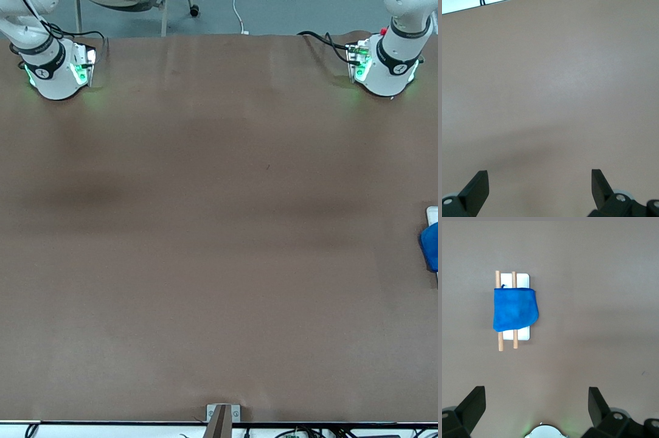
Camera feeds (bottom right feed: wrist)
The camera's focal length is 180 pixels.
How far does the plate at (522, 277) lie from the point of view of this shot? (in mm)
616 mm.
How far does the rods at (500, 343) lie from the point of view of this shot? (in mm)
547 mm.
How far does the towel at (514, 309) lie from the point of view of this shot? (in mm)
538 mm.
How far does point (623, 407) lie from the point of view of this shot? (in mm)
718 mm.
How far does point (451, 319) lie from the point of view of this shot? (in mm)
663 mm.
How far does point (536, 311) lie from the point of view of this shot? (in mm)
627 mm.
